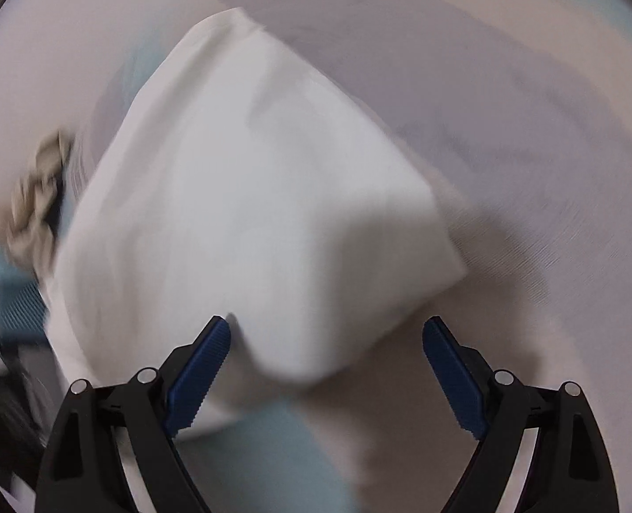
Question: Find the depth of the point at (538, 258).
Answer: about 9.5 cm

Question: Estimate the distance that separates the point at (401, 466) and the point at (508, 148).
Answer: about 18.0 cm

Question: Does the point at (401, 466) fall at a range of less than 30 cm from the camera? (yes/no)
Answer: yes

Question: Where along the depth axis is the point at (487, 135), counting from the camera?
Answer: about 11.7 cm

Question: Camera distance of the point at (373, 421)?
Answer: about 12.0 cm

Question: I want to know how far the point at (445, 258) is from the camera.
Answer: about 11.7 cm

